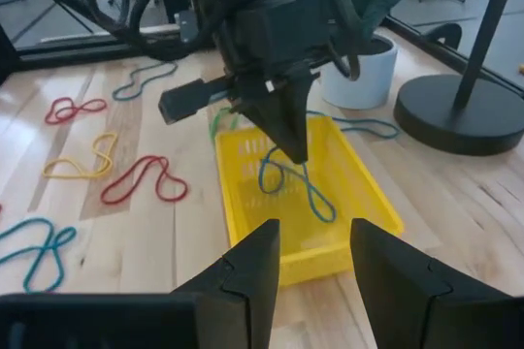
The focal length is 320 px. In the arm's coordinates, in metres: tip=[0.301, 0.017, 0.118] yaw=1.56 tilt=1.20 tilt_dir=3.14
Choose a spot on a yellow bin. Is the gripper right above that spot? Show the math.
Yellow bin: at (316, 257)
Going straight down, the gripper lands: below the picture
Offset right in the picture ≈ 0.009 m
Offset up in the picture ≈ 0.055 m
Picture right, in the arm's axes = (cos(yaw), sin(yaw)) = (cos(1.56), sin(1.56)) = (0.011, 1.000)
Picture up, in the arm's axes = (-sin(yaw), cos(yaw)) = (-1.000, 0.011)
Move = offset right × picture right + offset up × picture up = 0.009 × (0.011, 1.000) + 0.055 × (-1.000, 0.011) = (-0.055, 0.010) m
New position = tip + move = (0.301, 0.017) + (-0.055, 0.010) = (0.246, 0.027) m
Distance to move = √((-0.055)² + 0.010²) = 0.056 m
Lined up (within 0.02 m)? 0.056 ≥ 0.02, so no
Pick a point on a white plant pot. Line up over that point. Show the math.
White plant pot: at (361, 93)
Going straight down, the gripper lands: below the picture
Offset right in the picture ≈ 0.086 m
Offset up in the picture ≈ 0.314 m
Picture right, in the arm's axes = (cos(yaw), sin(yaw)) = (cos(1.56), sin(1.56)) = (0.011, 1.000)
Picture up, in the arm's axes = (-sin(yaw), cos(yaw)) = (-1.000, 0.011)
Move = offset right × picture right + offset up × picture up = 0.086 × (0.011, 1.000) + 0.314 × (-1.000, 0.011) = (-0.313, 0.089) m
New position = tip + move = (0.301, 0.017) + (-0.313, 0.089) = (-0.012, 0.106) m
Distance to move = √((-0.313)² + 0.089²) = 0.325 m
Lined up already (within 0.02 m)? 0.325 ≥ 0.02, so no
